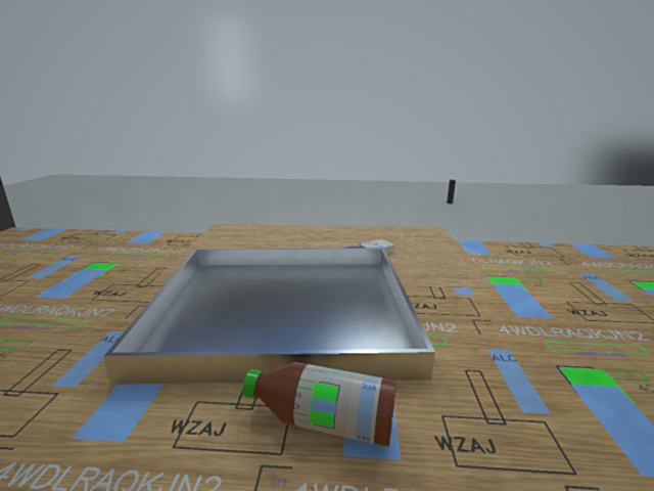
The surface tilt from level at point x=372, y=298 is 0°.
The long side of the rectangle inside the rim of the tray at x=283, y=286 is 394mm.
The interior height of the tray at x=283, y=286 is 36mm.
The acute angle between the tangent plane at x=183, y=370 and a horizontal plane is 90°.
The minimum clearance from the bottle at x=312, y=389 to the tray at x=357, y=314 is 22mm.
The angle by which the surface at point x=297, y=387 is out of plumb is 55°.
